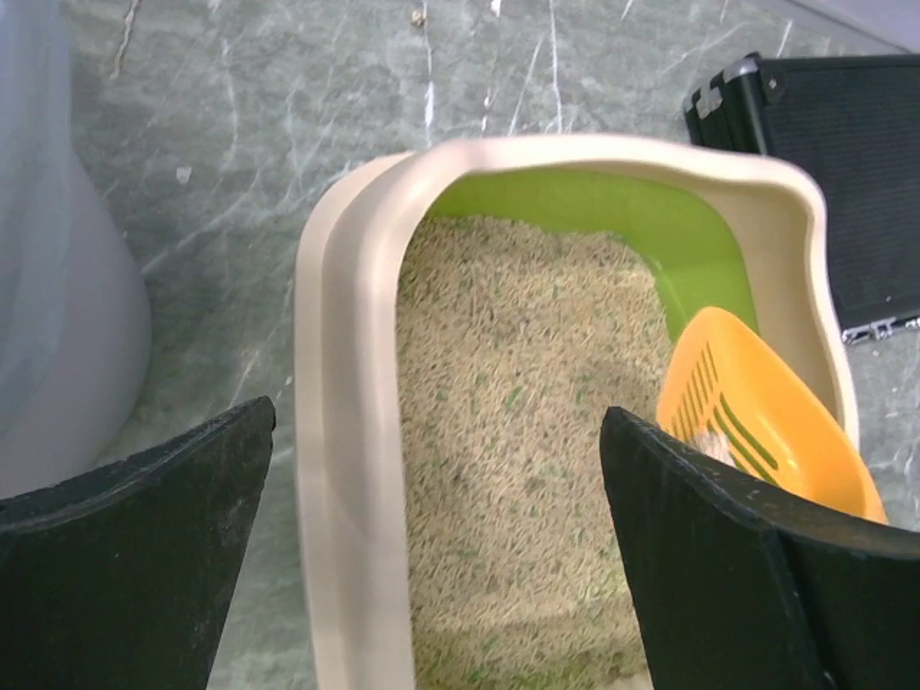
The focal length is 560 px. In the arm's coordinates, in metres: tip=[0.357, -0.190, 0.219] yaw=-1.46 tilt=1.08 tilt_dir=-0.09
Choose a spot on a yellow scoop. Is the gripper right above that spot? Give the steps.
Yellow scoop: pixel (742, 370)
Going straight down, the gripper lands at: (385, 422)
Offset right in the picture: about 0.152 m
Offset up in the picture: about 0.025 m
Picture right, in the arm's axes = (cos(yaw), sin(yaw)) = (cos(-1.46), sin(-1.46)) = (0.111, -0.994)
Picture up, in the arm's axes = (-sin(yaw), cos(yaw)) = (0.994, 0.111)
Move = offset right * picture right + offset up * picture up = 0.152 * (0.111, -0.994) + 0.025 * (0.994, 0.111) = (0.042, -0.148) m
New position = tip + move = (0.357, -0.190) + (0.042, -0.148) = (0.399, -0.338) m
Distance to move = sqrt(0.042^2 + (-0.148)^2) = 0.154 m
Lined up (within 0.02 m)? 0.154 >= 0.02, so no
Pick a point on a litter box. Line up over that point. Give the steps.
Litter box: pixel (726, 226)
Going straight down, the gripper lands at: (385, 422)
Offset right in the picture: about 0.208 m
Offset up in the picture: about 0.120 m
Picture right, in the arm's axes = (cos(yaw), sin(yaw)) = (cos(-1.46), sin(-1.46)) = (0.111, -0.994)
Picture up, in the arm's axes = (-sin(yaw), cos(yaw)) = (0.994, 0.111)
Move = offset right * picture right + offset up * picture up = 0.208 * (0.111, -0.994) + 0.120 * (0.994, 0.111) = (0.142, -0.193) m
New position = tip + move = (0.357, -0.190) + (0.142, -0.193) = (0.499, -0.383) m
Distance to move = sqrt(0.142^2 + (-0.193)^2) = 0.240 m
Lined up to begin with (within 0.02 m)? 0.240 >= 0.02, so no
